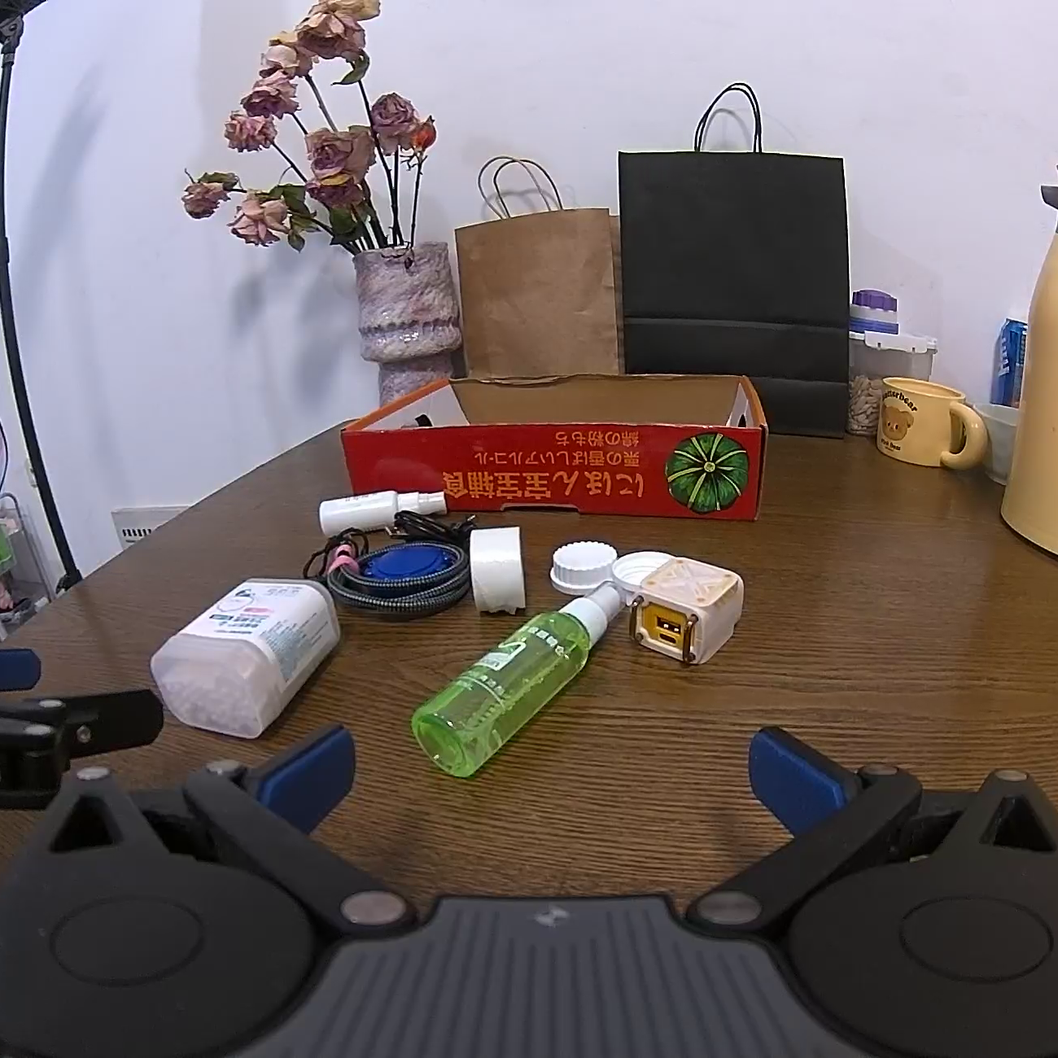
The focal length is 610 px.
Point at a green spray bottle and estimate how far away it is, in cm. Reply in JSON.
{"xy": [464, 725], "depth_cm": 21.7}
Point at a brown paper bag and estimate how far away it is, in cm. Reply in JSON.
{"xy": [536, 277], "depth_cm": 67.5}
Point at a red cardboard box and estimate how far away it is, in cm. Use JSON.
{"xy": [672, 446], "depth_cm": 40.8}
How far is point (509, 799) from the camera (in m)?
0.218
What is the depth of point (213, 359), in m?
0.902
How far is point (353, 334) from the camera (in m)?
0.829
